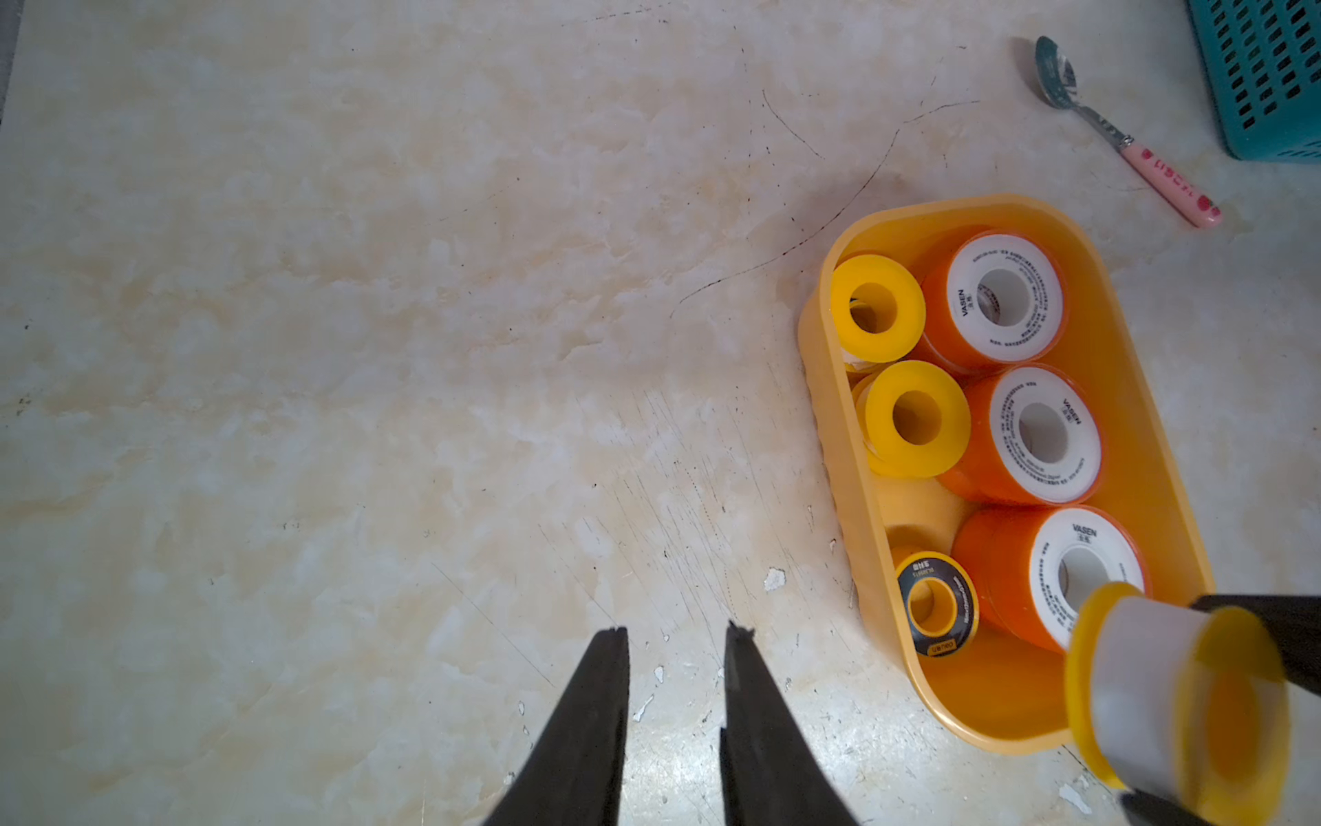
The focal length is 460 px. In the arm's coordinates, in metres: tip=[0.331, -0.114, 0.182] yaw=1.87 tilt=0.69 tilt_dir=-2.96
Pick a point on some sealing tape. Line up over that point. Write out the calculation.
Sealing tape: pixel (1029, 460)
Going straight down, the gripper lands at: (637, 563)
Offset right in the picture ≈ 0.194 m
Offset up in the picture ≈ 0.049 m
Picture right, in the arm's axes = (cos(yaw), sin(yaw)) = (cos(1.87), sin(1.87)) = (-0.295, 0.956)
Picture up, in the arm's axes = (-sin(yaw), cos(yaw)) = (-0.956, -0.295)
Move = offset right × picture right + offset up × picture up = 0.194 × (-0.295, 0.956) + 0.049 × (-0.956, -0.295) = (-0.104, 0.171) m
New position = tip + move = (0.331, -0.114) + (-0.104, 0.171) = (0.227, 0.057) m
Length of the move = √((-0.104)² + 0.171²) = 0.200 m
Lined up to begin with (within 0.02 m)? 0.200 ≥ 0.02, so no
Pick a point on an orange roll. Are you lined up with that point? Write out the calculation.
Orange roll: pixel (1039, 557)
Going straight down, the gripper lands at: (637, 563)
Offset right in the picture ≈ 0.194 m
Offset up in the picture ≈ 0.005 m
Picture right, in the arm's axes = (cos(yaw), sin(yaw)) = (cos(1.87), sin(1.87)) = (-0.295, 0.956)
Picture up, in the arm's axes = (-sin(yaw), cos(yaw)) = (-0.956, -0.295)
Move = offset right × picture right + offset up × picture up = 0.194 × (-0.295, 0.956) + 0.005 × (-0.956, -0.295) = (-0.062, 0.184) m
New position = tip + move = (0.331, -0.114) + (-0.062, 0.184) = (0.269, 0.070) m
Length of the move = √((-0.062)² + 0.184²) = 0.194 m
Lined up (within 0.02 m)? 0.194 ≥ 0.02, so no
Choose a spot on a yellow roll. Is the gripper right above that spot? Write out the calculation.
Yellow roll: pixel (878, 305)
Going straight down, the gripper lands at: (637, 563)
Offset right in the picture ≈ 0.134 m
Offset up in the picture ≈ 0.132 m
Picture right, in the arm's axes = (cos(yaw), sin(yaw)) = (cos(1.87), sin(1.87)) = (-0.295, 0.956)
Picture up, in the arm's axes = (-sin(yaw), cos(yaw)) = (-0.956, -0.295)
Move = offset right × picture right + offset up × picture up = 0.134 × (-0.295, 0.956) + 0.132 × (-0.956, -0.295) = (-0.166, 0.089) m
New position = tip + move = (0.331, -0.114) + (-0.166, 0.089) = (0.165, -0.025) m
Length of the move = √((-0.166)² + 0.089²) = 0.188 m
Lined up (within 0.02 m)? 0.188 ≥ 0.02, so no
